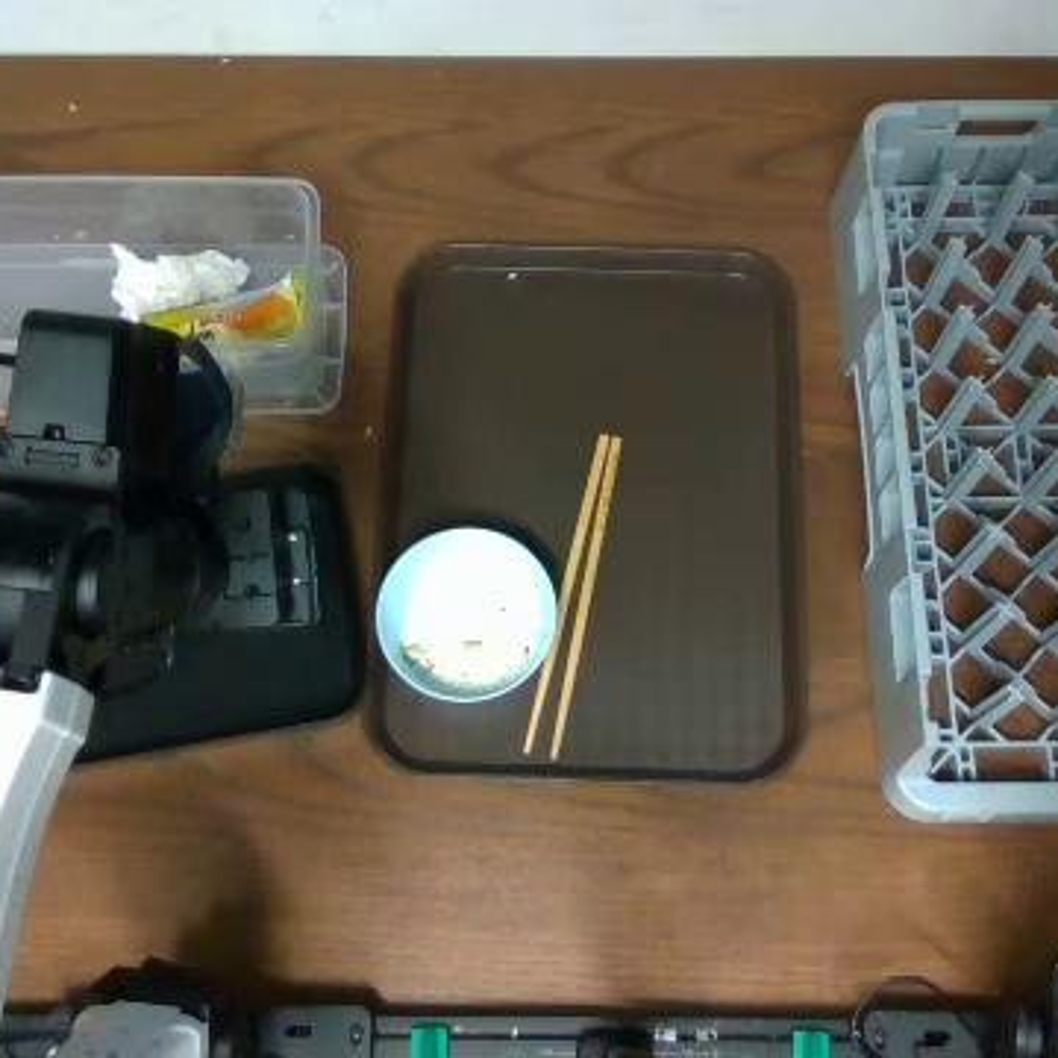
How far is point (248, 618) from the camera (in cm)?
61.8
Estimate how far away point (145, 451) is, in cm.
52.9
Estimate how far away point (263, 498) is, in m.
0.617
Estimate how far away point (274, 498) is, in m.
0.621
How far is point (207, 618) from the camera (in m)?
0.621
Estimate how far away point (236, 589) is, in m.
0.619
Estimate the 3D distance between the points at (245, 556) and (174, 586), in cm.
5.6
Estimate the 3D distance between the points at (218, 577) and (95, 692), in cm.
13.8
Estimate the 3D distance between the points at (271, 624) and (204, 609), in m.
0.032
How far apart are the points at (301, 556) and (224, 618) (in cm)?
4.6
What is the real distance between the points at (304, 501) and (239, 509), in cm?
3.5
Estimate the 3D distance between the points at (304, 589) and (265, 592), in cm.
2.3
